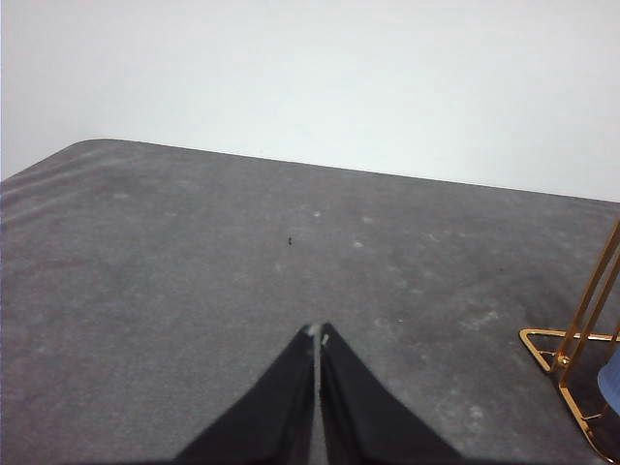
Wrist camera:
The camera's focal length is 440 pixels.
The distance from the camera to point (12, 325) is 13.0 inches.
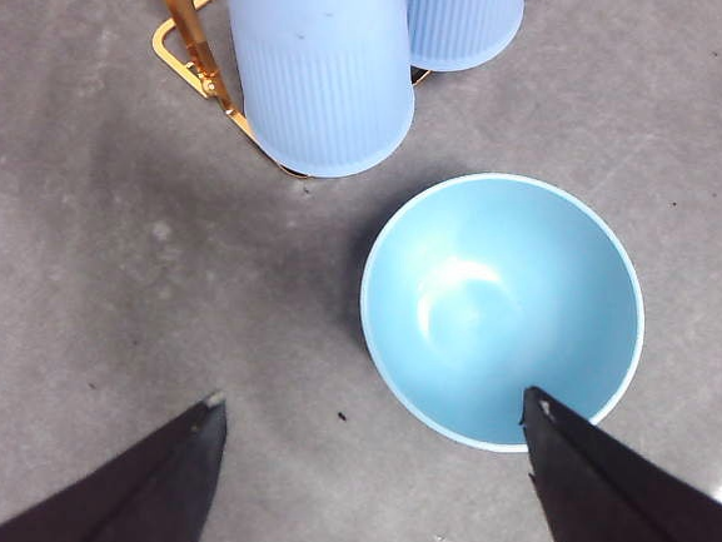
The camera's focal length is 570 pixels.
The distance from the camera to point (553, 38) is 13.8 inches.
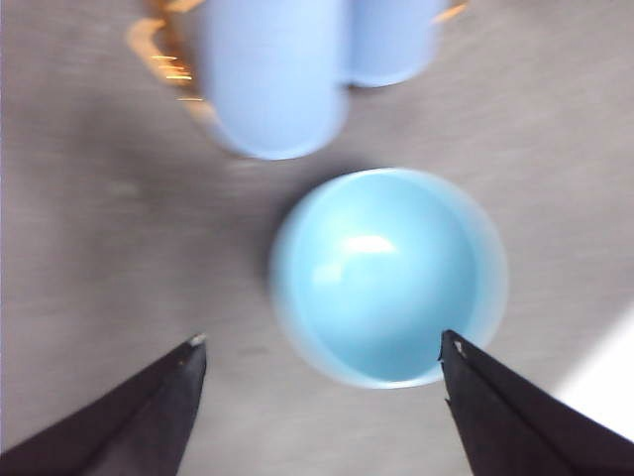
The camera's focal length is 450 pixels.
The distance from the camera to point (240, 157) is 12.7 inches.
